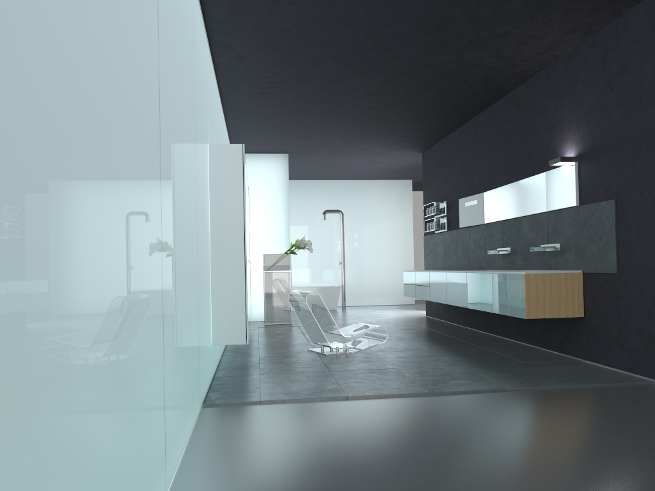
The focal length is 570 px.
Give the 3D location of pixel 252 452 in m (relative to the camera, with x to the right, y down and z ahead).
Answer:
(-0.49, 1.28, 3.72)

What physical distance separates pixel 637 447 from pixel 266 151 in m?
10.2

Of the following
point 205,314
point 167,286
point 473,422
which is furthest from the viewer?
point 205,314

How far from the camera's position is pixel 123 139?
7.17 ft

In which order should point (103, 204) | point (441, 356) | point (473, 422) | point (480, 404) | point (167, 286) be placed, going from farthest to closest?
point (441, 356)
point (480, 404)
point (473, 422)
point (167, 286)
point (103, 204)

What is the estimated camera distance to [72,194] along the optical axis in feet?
5.15

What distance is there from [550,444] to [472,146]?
7.26 m

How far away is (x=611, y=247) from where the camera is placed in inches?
245

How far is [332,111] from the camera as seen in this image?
9478 millimetres

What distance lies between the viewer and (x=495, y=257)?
9229 mm

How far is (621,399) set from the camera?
16.3ft

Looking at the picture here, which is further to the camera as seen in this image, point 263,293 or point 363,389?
point 263,293

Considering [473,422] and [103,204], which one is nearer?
[103,204]

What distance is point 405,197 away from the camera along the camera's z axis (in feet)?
56.1

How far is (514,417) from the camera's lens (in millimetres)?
4452

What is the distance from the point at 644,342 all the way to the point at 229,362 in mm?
4737

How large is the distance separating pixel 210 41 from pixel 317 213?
1043 cm

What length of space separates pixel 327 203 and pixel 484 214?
7735 mm

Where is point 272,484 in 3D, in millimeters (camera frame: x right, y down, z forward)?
(-306, 1269, 3176)

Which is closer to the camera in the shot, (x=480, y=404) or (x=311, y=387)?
(x=480, y=404)

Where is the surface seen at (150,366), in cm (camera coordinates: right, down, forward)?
(-83, 51, 266)

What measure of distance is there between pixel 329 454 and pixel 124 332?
1964 millimetres

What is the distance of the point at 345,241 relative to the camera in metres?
16.8
